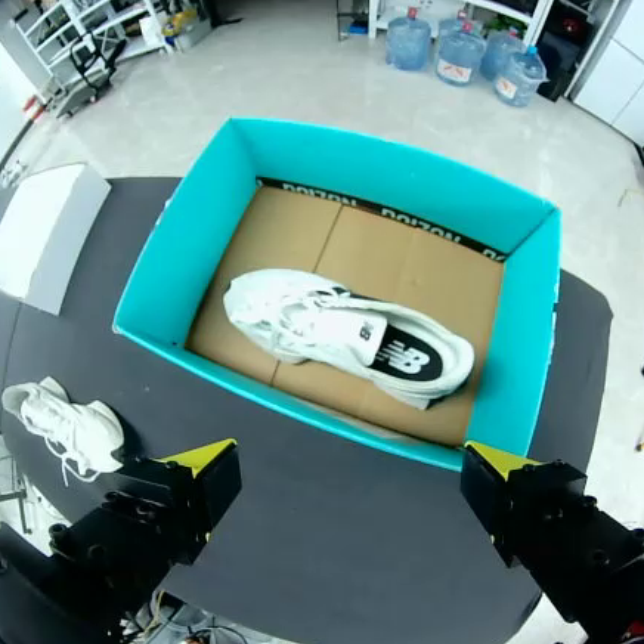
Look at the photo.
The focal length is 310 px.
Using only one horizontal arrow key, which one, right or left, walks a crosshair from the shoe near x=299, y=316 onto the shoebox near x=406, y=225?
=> right
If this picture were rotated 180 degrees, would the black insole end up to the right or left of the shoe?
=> left
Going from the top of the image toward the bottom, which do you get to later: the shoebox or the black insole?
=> the black insole
